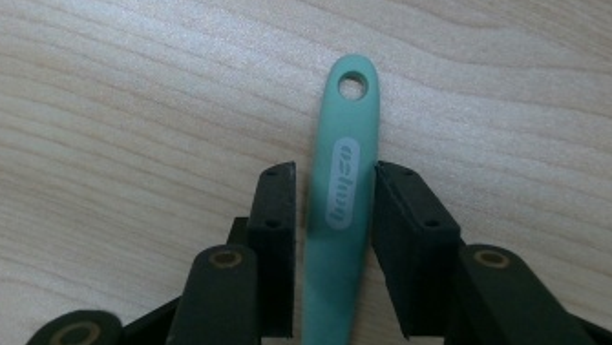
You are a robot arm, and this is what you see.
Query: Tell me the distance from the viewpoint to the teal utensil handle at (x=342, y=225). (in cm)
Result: Approximately 9 centimetres
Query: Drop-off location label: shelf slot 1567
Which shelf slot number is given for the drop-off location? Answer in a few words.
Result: Shelf slot 1567
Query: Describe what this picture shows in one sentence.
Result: A black two-fingered gripper is positioned around a teal handle lying on a light wood-grain surface.
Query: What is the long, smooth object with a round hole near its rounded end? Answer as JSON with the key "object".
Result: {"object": "teal handle"}
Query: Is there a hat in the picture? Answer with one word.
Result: No
